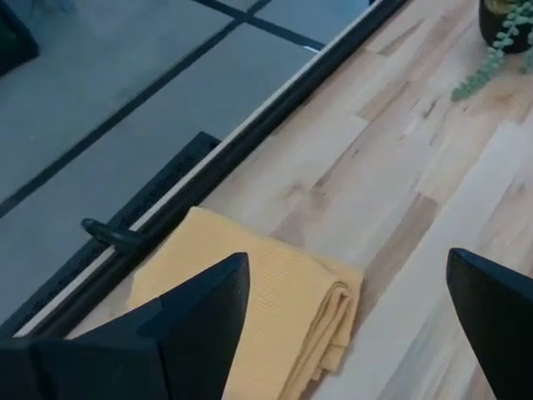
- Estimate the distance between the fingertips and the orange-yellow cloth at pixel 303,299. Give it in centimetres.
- 19.8 cm.
